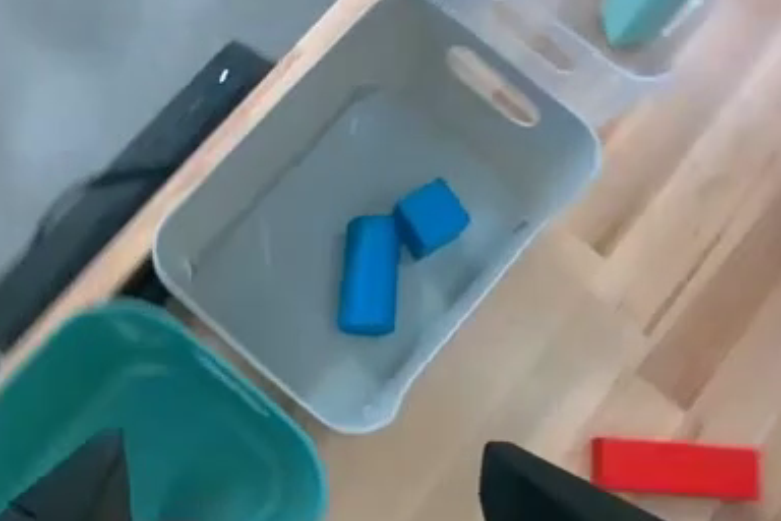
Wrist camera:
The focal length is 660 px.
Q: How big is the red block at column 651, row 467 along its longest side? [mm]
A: The object referred to as the red block at column 651, row 467 is roughly 93 millimeters long.
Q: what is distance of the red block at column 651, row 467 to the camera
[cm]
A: The red block at column 651, row 467 appears at a camera distance of 35.8 centimeters.
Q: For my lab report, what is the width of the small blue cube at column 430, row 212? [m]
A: The width of the small blue cube at column 430, row 212 is 0.035 meters.
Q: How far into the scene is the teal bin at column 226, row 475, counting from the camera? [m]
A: From the viewpoint of this photo, the teal bin at column 226, row 475 is 0.358 meters away.
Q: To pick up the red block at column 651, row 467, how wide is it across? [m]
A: A grasp on the red block at column 651, row 467 requires a jaw opening of about 0.028 meters.
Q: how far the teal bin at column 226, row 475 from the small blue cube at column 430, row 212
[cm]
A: In the real scene, the teal bin at column 226, row 475 and the small blue cube at column 430, row 212 are separated by 17.9 centimeters, point to point.
